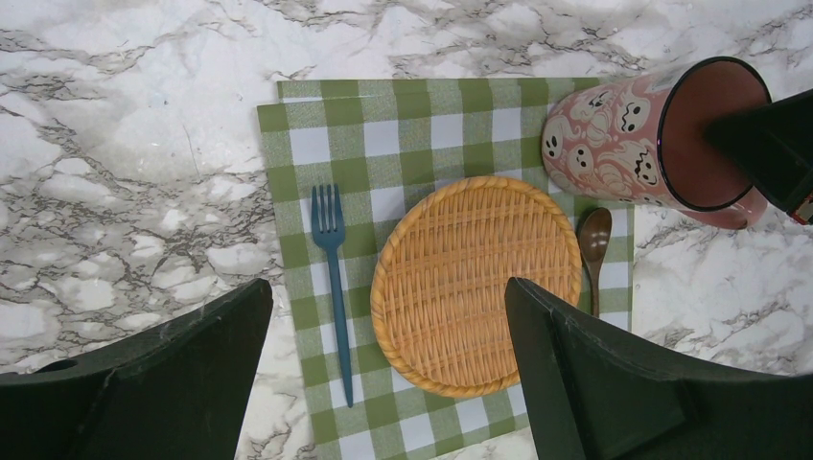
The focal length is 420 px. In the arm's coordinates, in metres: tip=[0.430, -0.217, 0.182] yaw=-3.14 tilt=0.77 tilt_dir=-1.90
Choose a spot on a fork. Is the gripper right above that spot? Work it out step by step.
Fork: pixel (326, 208)
Spot straight below the gripper: (331, 228)
Error right in the image ≈ -0.003 m
Error up in the image ≈ 0.015 m
Image right, in the arm's axes = (cos(yaw), sin(yaw)) = (cos(-3.14), sin(-3.14)) = (-1.000, -0.002)
Image up, in the arm's axes = (-sin(yaw), cos(yaw)) = (0.002, -1.000)
Move = error right × image right + error up × image up = -0.003 × (-1.000, -0.002) + 0.015 × (0.002, -1.000) = (0.003, -0.015) m
Goal = tip + move = (0.430, -0.217) + (0.003, -0.015) = (0.433, -0.232) m
Length of the move = √(0.003² + (-0.015)²) = 0.015 m
Lined up (within 0.02 m)? 0.015 < 0.02, so yes
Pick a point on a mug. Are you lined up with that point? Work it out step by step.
Mug: pixel (628, 152)
Spot straight below the gripper: (331, 228)
Error right in the image ≈ 0.166 m
Error up in the image ≈ 0.053 m
Image right, in the arm's axes = (cos(yaw), sin(yaw)) = (cos(-3.14), sin(-3.14)) = (-1.000, -0.002)
Image up, in the arm's axes = (-sin(yaw), cos(yaw)) = (0.002, -1.000)
Move = error right × image right + error up × image up = 0.166 × (-1.000, -0.002) + 0.053 × (0.002, -1.000) = (-0.166, -0.053) m
Goal = tip + move = (0.430, -0.217) + (-0.166, -0.053) = (0.264, -0.270) m
Length of the move = √((-0.166)² + (-0.053)²) = 0.174 m
Lined up (within 0.02 m)? 0.174 ≥ 0.02, so no
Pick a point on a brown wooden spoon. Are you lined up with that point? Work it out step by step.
Brown wooden spoon: pixel (596, 224)
Spot straight below the gripper: (331, 228)
Error right in the image ≈ 0.220 m
Error up in the image ≈ -0.004 m
Image right, in the arm's axes = (cos(yaw), sin(yaw)) = (cos(-3.14), sin(-3.14)) = (-1.000, -0.002)
Image up, in the arm's axes = (-sin(yaw), cos(yaw)) = (0.002, -1.000)
Move = error right × image right + error up × image up = 0.220 × (-1.000, -0.002) + (-0.004) × (0.002, -1.000) = (-0.220, 0.004) m
Goal = tip + move = (0.430, -0.217) + (-0.220, 0.004) = (0.210, -0.213) m
Length of the move = √((-0.220)² + 0.004²) = 0.220 m
Lined up (within 0.02 m)? 0.220 ≥ 0.02, so no
